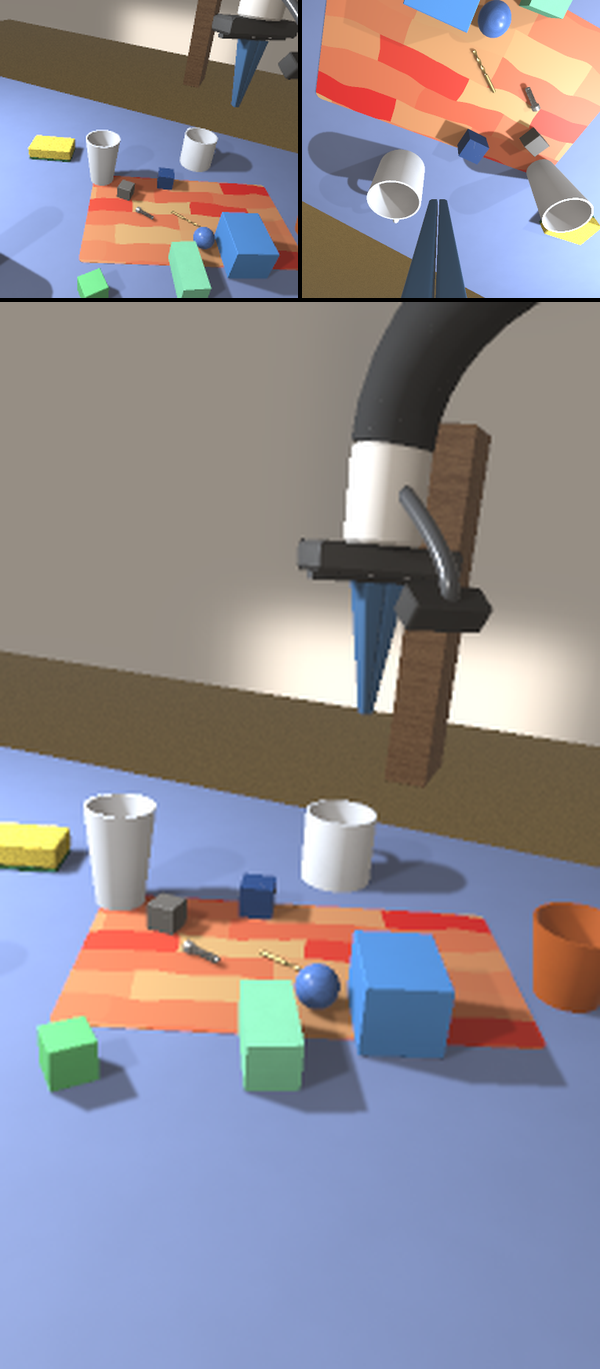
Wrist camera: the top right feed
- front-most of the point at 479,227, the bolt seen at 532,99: The bolt seen at 532,99.
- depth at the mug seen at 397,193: 0.41m.
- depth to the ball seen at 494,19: 0.26m.
